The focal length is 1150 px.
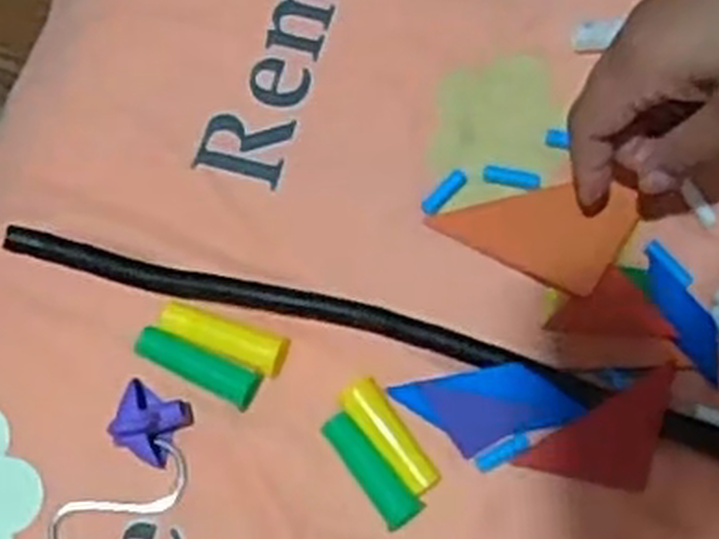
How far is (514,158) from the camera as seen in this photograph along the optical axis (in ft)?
1.825

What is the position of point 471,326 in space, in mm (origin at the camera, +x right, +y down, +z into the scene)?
(51, 26, 526)

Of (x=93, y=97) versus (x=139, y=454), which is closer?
(x=139, y=454)

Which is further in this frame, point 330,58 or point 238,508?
point 330,58

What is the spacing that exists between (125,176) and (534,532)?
0.252m

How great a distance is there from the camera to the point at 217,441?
51.9cm

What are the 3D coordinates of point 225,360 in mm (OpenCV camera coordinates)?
(-61, 41, 524)

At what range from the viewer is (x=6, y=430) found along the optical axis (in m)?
0.522

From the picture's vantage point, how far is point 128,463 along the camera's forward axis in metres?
0.514

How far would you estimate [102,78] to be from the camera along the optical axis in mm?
571

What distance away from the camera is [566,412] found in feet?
1.694

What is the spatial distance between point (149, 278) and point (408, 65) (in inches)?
6.40

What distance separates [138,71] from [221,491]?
8.19 inches

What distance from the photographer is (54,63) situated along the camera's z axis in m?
0.587

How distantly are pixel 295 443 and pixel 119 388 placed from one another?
84mm

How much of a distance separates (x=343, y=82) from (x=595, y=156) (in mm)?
141

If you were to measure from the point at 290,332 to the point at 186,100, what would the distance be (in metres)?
0.126

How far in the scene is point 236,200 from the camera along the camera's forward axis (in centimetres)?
54.9

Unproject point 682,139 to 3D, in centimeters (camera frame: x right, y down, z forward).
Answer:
(12.7, -5.1, 45.1)

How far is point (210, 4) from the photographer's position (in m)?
0.581
